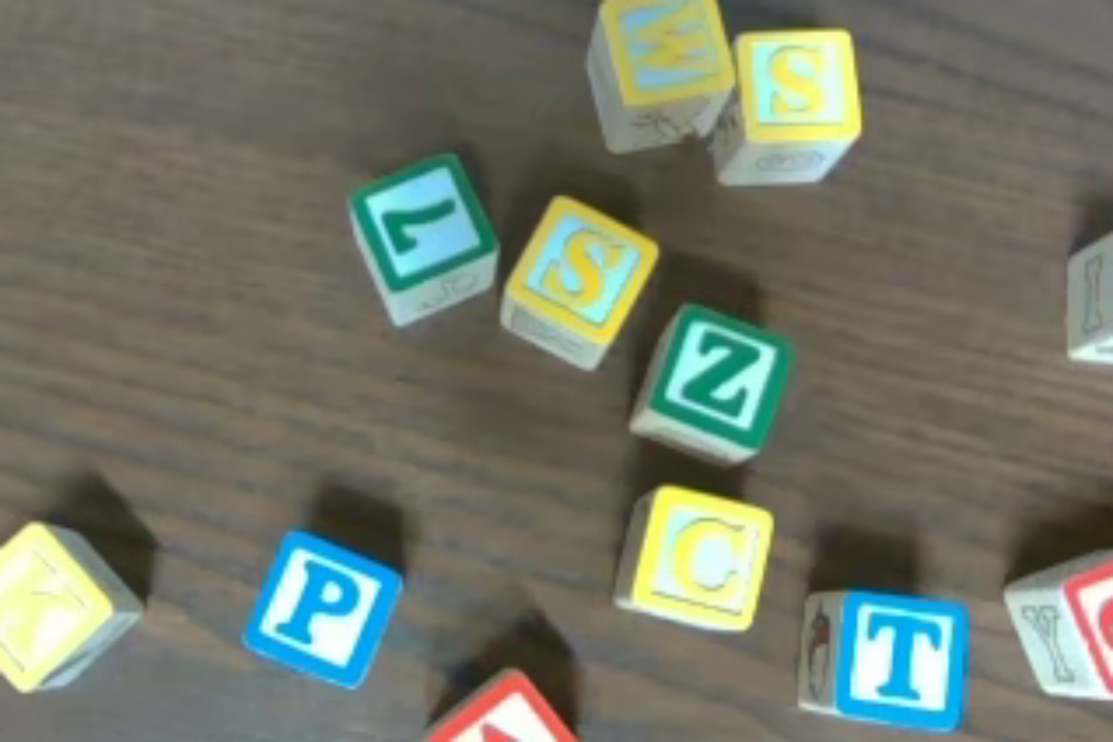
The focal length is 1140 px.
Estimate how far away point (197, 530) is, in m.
0.307
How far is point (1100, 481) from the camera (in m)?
0.308
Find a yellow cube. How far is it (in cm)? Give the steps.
Position in the image: (698, 537)
Edges: (629, 542), (762, 575)
Size in the image = sqrt((762 - 629)**2 + (575 - 542)**2) = 137 px
True size ~ 3.3 cm
Distance = focal length * true size / size in the image = 1140 * 3.3 / 137 = 27.5 cm
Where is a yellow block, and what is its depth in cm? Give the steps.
Position in the image: (659, 26)
Edges: (614, 56), (721, 34)
Size in the image = sqrt((721 - 614)**2 + (56 - 34)**2) = 109 px
True size ~ 2.8 cm
Distance = focal length * true size / size in the image = 1140 * 2.8 / 109 = 29.3 cm
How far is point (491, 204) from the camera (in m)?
0.319
